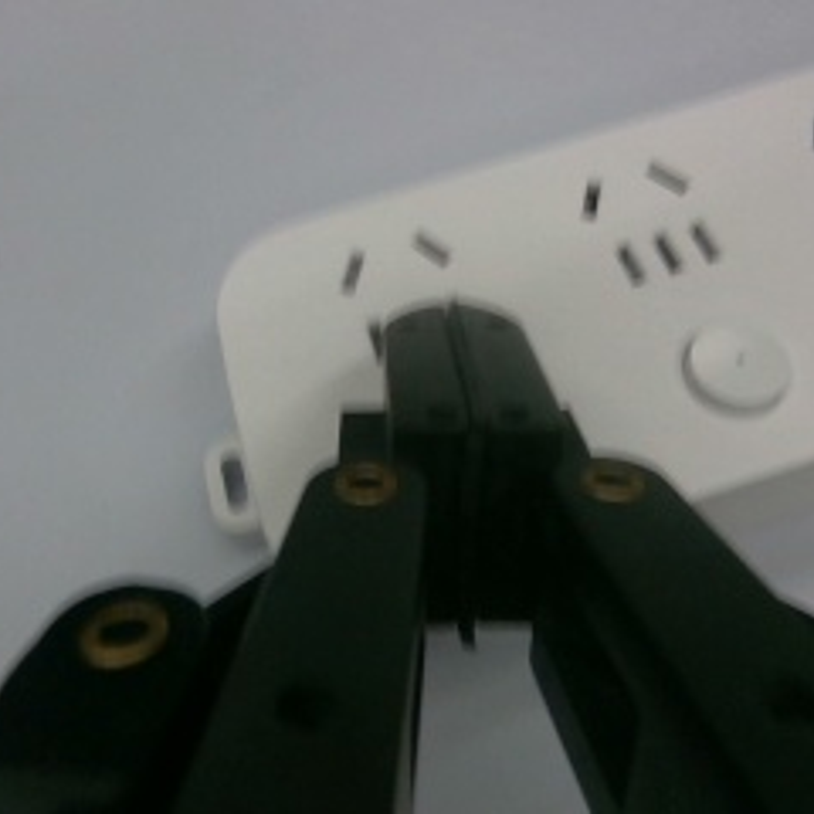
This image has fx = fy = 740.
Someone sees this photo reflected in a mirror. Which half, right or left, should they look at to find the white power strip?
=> left
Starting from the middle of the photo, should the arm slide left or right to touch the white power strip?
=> right
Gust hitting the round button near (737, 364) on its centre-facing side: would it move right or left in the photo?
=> right
